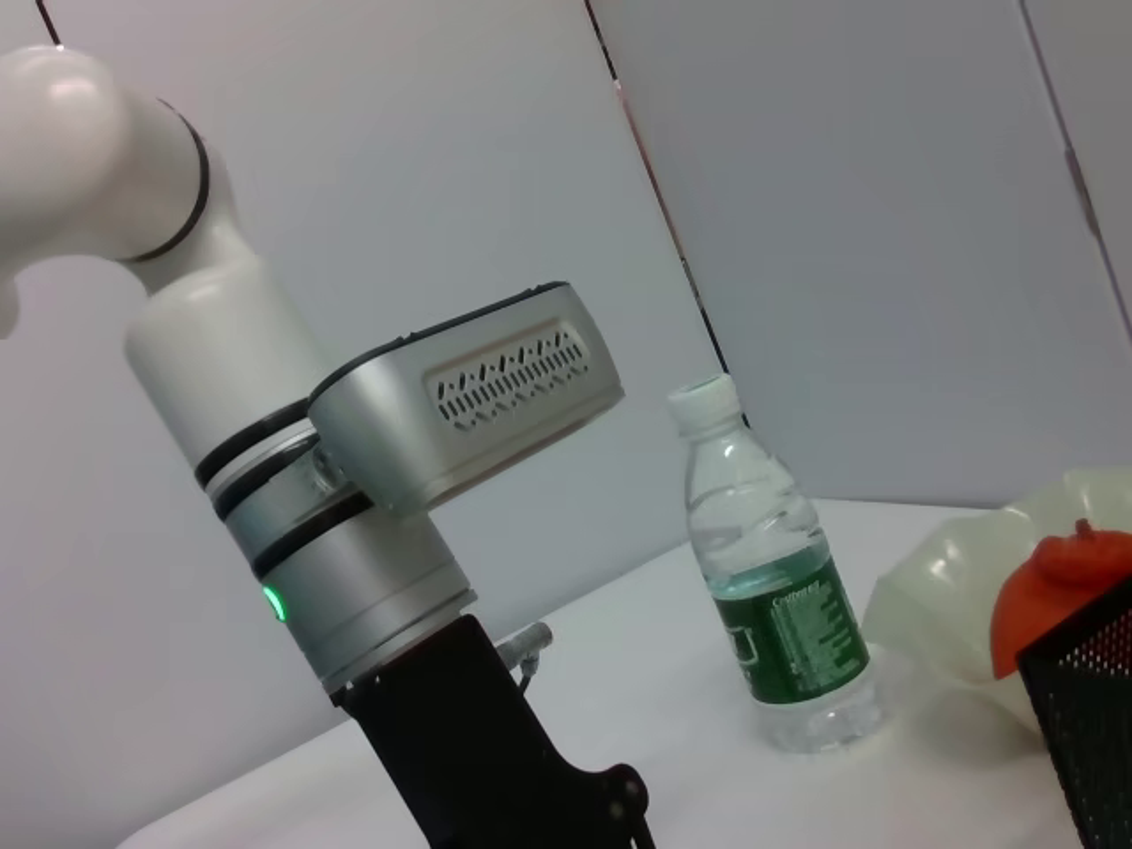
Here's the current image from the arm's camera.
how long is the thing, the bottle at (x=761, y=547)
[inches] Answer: Approximately 7.1 inches.
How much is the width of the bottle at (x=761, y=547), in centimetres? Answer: About 5.9 centimetres across.
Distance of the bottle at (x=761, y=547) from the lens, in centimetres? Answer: Maybe 48.7 centimetres.
